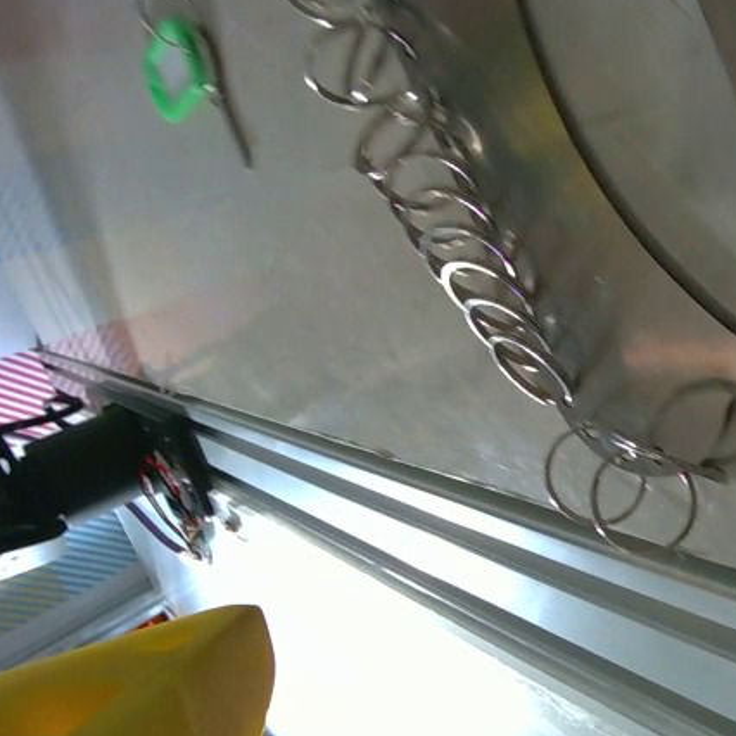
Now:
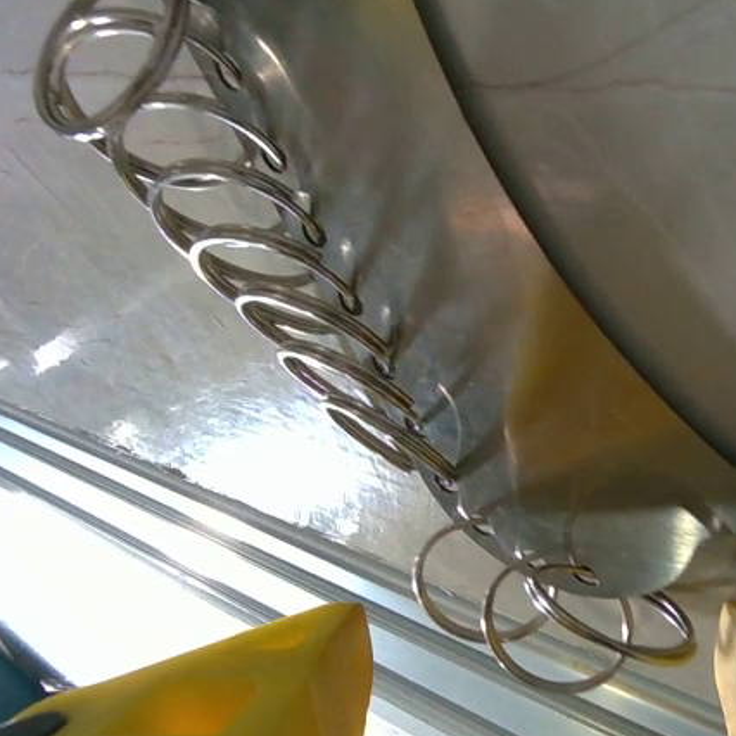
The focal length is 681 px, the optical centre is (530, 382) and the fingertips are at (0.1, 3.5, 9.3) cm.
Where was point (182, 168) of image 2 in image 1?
[419, 193]
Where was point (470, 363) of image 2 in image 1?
[581, 297]
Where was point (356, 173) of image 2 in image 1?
[515, 187]
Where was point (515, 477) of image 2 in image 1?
[610, 381]
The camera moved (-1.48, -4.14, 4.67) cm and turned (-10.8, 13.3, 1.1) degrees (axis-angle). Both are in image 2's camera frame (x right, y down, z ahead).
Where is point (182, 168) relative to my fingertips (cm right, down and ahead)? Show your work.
Match in image 1: (419, 193)
Lens distortion: small
Without the rotation = (419, 193) rotated by (10.8, -13.3, -1.1) degrees = (225, 29)
Parallax in y = 29 - 168 = -139 px
Pixels from centre = 29 - 382 = -353 px
Depth = (focal length * move down - pixels from centre * move ahead) / parallax = (681 * (-4.14) - (-353) * 4.67) / (-139) = (-2819.34 - (-1648.51)) / (-139) = -1170.83 / (-139) = 8.4 cm
Right of the camera = (x - centre x) * depth / focal length = (182 - 530) * 8.4 / 681 = -4.3 cm
Down from the camera = (y - centre y) * depth / focal length = (168 - 382) * 8.4 / 681 = -2.6 cm
Offset = (right, down, depth) - fingertips = (-4.3, -2.6, 8.4) - (0.1, 3.5, 9.3) = (-4.4, -6.1, -0.9) cm
Is that point where the fingertips would close? no
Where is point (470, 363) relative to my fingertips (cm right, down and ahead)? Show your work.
Match in image 1: (581, 297)
Lens distortion: small
Without the rotation = (581, 297) rotated by (10.8, -13.3, -1.1) degrees = (417, 160)
Parallax in y = 160 - 363 = -203 px
Pixels from centre = 160 - 382 = -222 px
Depth = (focal length * move down - pixels from centre * move ahead) / parallax = (681 * (-4.14) - (-222) * 4.67) / (-203) = (-2819.34 - (-1036.74)) / (-203) = -1782.6 / (-203) = 8.8 cm
Right of the camera = (x - centre x) * depth / focal length = (470 - 530) * 8.8 / 681 = -0.8 cm
Down from the camera = (y - centre y) * depth / focal length = (363 - 382) * 8.8 / 681 = -0.2 cm
Offset = (right, down, depth) - fingertips = (-0.8, -0.2, 8.8) - (0.1, 3.5, 9.3) = (-0.9, -3.7, -0.5) cm
Is that point where the fingertips would close? no
